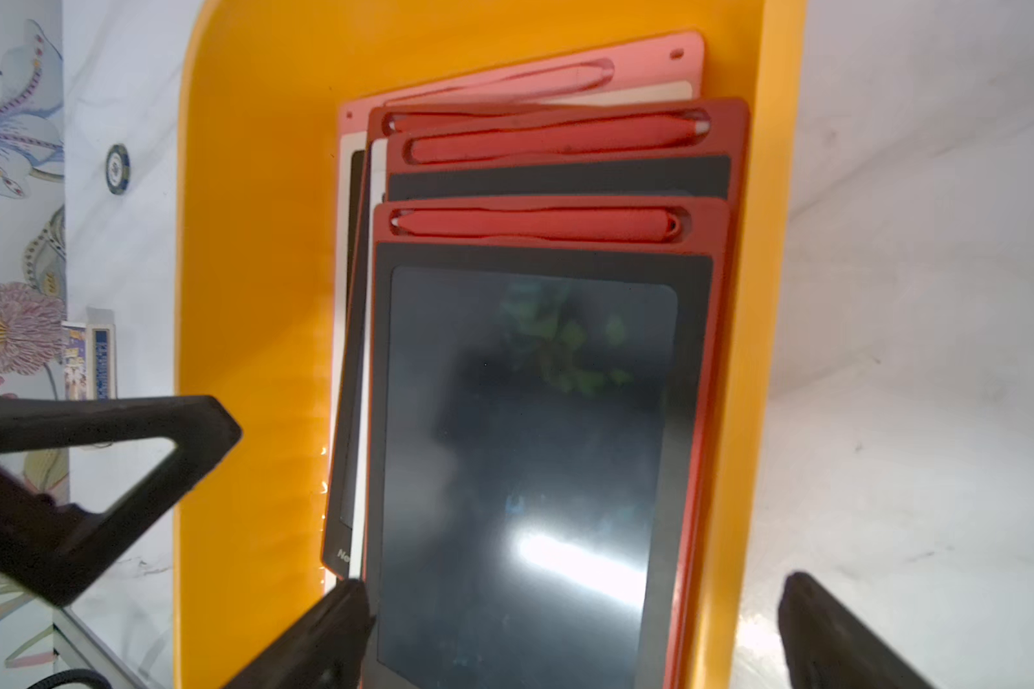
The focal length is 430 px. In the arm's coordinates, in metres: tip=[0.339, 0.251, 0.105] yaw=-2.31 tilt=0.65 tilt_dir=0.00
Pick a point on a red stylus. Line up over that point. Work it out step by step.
Red stylus: at (649, 131)
Spot straight below the gripper: (633, 544)
Gap right in the image: about 0.005 m
Gap up in the image: about 0.115 m
Image right, in the arm's axes = (cos(yaw), sin(yaw)) = (cos(-2.31), sin(-2.31)) = (-0.674, -0.739)
Image up, in the arm's axes = (-sin(yaw), cos(yaw)) = (0.739, -0.674)
Move = gap right * image right + gap up * image up = 0.005 * (-0.674, -0.739) + 0.115 * (0.739, -0.674) = (0.082, -0.081) m
Goal = tip + move = (0.339, 0.251) + (0.082, -0.081) = (0.421, 0.170) m
Length of the move = sqrt(0.082^2 + (-0.081)^2) = 0.115 m
Already lined up (within 0.02 m)? 0.115 >= 0.02, so no
